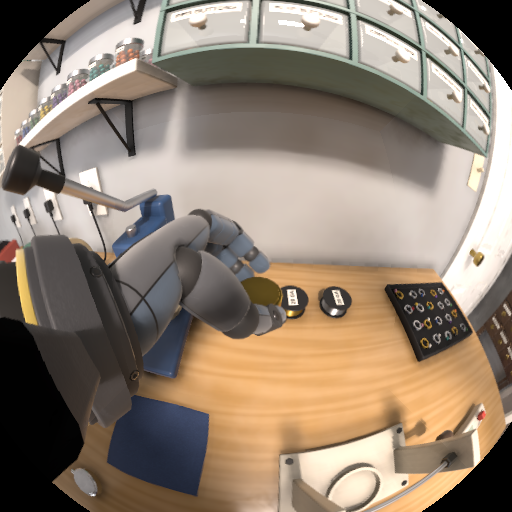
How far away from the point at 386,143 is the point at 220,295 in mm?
362

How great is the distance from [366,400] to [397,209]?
1.174ft

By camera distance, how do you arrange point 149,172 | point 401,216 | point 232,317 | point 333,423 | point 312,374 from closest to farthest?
1. point 232,317
2. point 333,423
3. point 312,374
4. point 149,172
5. point 401,216

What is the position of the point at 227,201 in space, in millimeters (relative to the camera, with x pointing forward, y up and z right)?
(314, 97, -51)

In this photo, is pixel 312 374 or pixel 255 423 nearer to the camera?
pixel 255 423

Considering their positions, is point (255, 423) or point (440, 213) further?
point (440, 213)

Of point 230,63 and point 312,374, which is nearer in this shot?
point 230,63

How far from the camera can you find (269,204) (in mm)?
316

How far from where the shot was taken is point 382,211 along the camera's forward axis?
0.307m

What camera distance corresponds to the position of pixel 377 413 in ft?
0.459

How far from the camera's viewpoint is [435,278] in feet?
1.162

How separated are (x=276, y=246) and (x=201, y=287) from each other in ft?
1.010

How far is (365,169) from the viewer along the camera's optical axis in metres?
0.262

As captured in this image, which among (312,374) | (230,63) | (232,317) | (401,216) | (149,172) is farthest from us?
(401,216)

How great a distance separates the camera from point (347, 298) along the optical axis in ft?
0.919

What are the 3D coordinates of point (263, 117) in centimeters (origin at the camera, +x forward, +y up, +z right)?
(22.5, 21.2, 1.1)

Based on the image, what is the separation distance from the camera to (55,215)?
11.95 inches

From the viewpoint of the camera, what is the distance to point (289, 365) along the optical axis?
8.40 inches

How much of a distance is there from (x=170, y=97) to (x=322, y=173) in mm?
289

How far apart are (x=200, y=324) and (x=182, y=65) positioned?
1.126ft

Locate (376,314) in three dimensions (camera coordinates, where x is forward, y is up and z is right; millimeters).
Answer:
(277, -108, 223)

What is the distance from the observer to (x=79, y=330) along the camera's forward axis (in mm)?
23
